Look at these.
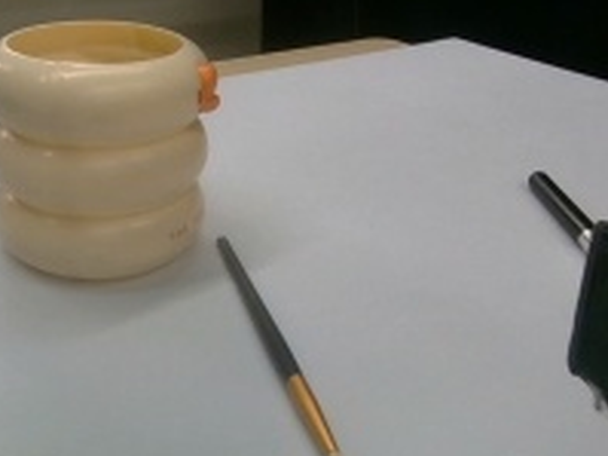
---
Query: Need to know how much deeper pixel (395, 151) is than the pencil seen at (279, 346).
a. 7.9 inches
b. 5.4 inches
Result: a
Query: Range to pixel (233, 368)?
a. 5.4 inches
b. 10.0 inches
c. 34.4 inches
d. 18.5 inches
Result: b
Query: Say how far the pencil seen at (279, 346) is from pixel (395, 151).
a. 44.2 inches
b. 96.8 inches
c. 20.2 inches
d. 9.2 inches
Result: d
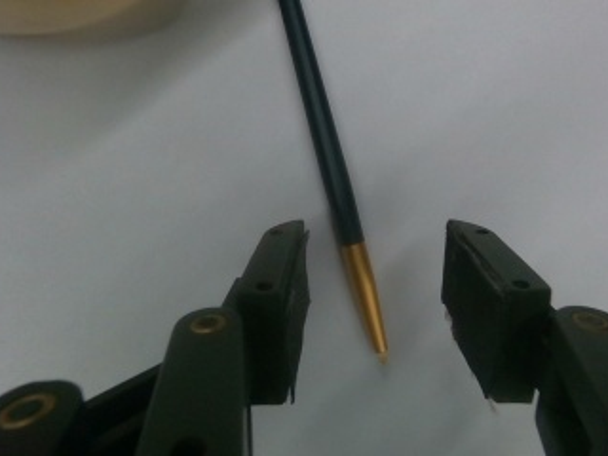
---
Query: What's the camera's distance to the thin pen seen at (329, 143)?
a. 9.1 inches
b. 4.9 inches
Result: b
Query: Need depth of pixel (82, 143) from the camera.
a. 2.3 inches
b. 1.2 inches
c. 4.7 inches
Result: c
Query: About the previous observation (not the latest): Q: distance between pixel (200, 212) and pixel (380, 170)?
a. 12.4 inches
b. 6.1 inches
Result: b
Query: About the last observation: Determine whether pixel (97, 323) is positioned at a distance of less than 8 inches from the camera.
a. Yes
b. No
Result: a
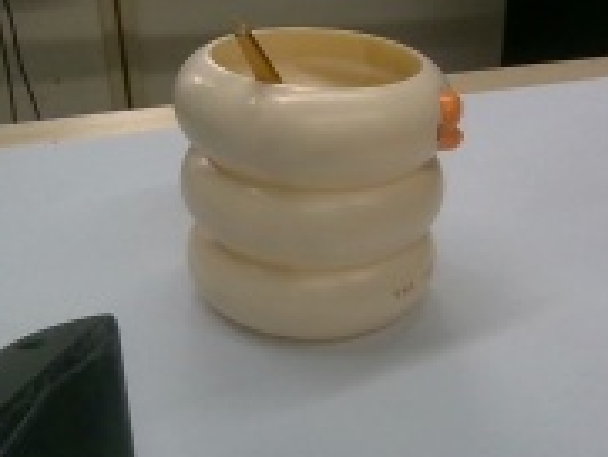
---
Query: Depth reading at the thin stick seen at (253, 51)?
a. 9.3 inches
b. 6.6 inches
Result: a
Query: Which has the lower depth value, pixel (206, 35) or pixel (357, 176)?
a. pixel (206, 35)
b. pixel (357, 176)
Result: b
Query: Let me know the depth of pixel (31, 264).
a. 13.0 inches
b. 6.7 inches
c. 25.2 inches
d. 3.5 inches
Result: a
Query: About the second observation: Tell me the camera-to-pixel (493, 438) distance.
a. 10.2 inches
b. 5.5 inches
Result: b
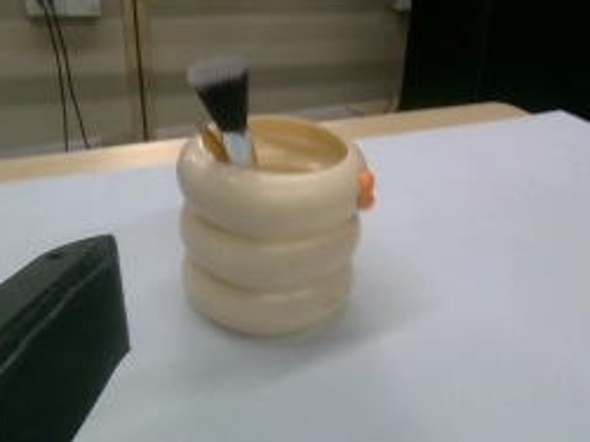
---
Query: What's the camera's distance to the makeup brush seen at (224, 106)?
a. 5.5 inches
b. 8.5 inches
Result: b
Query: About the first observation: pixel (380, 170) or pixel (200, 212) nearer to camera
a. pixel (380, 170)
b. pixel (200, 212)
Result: b
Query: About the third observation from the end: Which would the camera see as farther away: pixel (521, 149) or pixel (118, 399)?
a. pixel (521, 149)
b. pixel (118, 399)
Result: a
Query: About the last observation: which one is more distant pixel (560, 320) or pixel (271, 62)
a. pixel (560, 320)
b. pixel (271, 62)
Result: b
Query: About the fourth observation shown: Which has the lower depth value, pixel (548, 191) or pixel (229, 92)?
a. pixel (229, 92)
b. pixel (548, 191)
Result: a
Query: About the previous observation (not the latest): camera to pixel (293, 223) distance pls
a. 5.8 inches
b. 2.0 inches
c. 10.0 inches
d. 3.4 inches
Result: c
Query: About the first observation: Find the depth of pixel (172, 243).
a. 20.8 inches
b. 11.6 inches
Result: b
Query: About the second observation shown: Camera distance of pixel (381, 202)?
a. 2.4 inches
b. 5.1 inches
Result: b
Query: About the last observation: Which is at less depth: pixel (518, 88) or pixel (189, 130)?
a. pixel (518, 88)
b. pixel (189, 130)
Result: a
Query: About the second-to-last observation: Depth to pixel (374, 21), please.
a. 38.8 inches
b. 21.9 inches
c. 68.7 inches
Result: c
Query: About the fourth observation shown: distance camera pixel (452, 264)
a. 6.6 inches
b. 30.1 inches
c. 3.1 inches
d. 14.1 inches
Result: d
